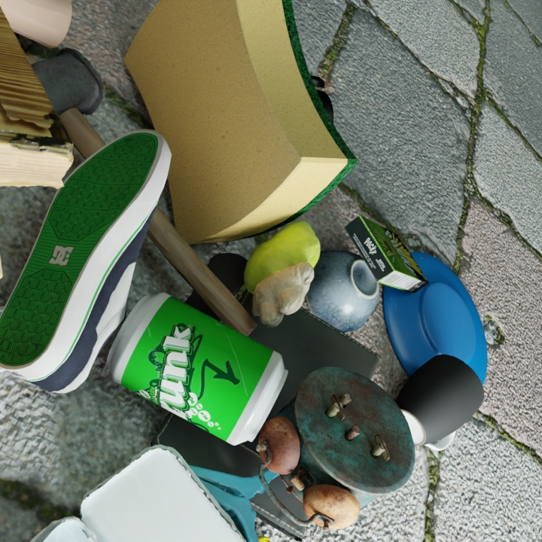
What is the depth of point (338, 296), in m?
0.80
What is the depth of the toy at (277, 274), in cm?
67.1
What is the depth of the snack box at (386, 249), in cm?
86.7
